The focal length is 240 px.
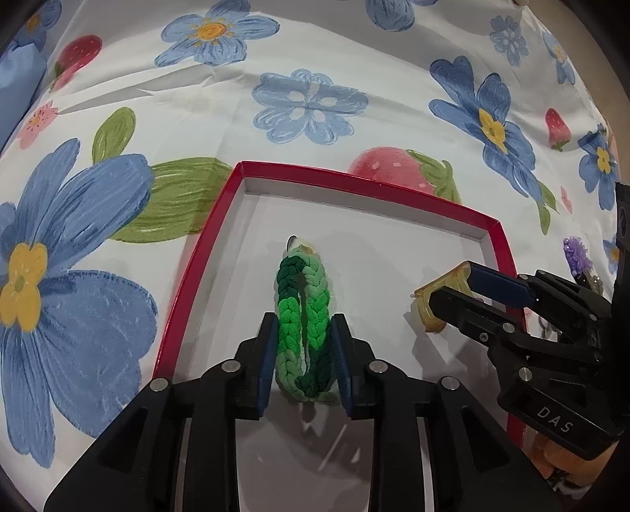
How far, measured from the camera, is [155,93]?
0.171 metres

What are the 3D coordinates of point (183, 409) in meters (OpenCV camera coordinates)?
(-0.040, 0.051, 0.063)

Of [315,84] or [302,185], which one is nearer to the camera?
[302,185]

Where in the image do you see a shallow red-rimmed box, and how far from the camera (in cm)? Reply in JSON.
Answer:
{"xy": [221, 220], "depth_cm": 14.1}

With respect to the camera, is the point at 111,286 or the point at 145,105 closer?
the point at 111,286

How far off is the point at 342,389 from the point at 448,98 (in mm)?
385

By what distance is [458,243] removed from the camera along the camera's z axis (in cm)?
16.9

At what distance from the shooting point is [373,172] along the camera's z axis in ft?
0.602

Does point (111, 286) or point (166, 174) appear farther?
point (166, 174)

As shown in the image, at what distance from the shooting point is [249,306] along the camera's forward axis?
13.0 cm

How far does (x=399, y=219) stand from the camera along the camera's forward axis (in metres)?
0.171

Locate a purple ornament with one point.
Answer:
(577, 256)

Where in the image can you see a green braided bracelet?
[301,307]

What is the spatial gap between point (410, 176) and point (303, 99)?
12.6 cm

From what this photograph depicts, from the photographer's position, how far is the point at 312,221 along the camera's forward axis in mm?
161

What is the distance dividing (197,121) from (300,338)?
194 mm

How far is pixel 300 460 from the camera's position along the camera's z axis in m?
0.094

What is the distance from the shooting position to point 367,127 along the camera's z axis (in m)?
0.202

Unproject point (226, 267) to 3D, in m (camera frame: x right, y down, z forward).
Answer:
(-0.045, 0.005, 0.137)

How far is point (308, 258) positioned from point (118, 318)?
117 mm
